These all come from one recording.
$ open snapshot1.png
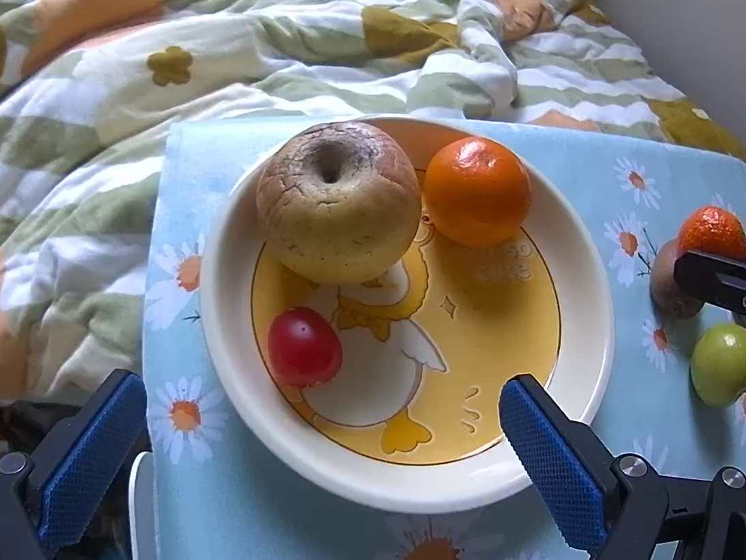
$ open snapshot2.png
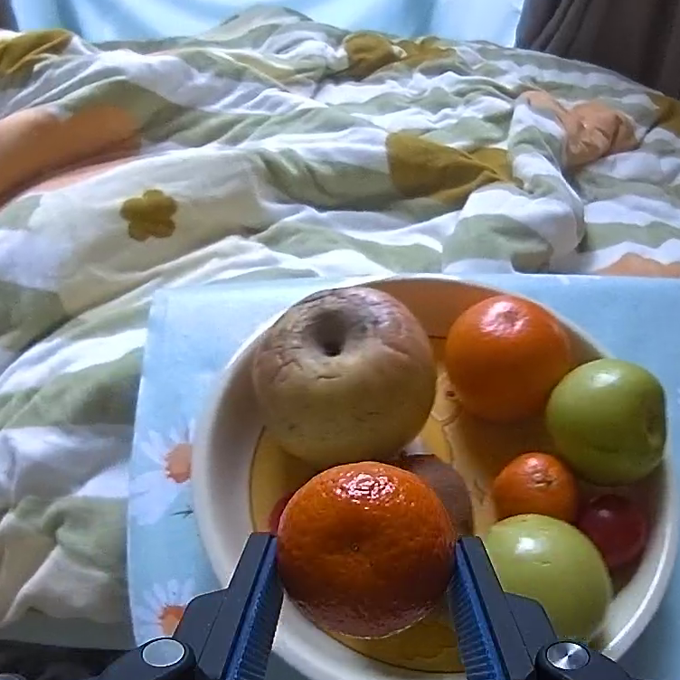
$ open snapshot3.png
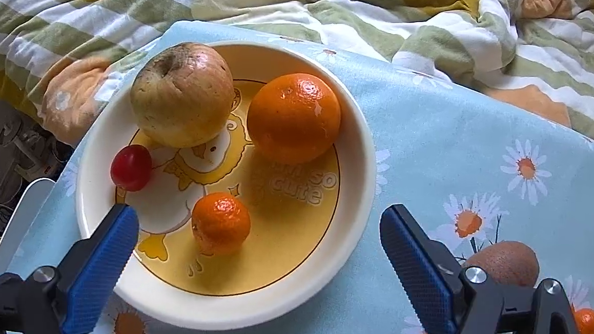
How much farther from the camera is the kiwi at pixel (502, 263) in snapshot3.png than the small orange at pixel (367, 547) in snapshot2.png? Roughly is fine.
2 centimetres.
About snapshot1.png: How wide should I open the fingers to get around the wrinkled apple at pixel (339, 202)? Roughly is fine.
7 centimetres.
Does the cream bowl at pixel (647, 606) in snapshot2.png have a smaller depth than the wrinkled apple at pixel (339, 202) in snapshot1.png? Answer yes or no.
No.
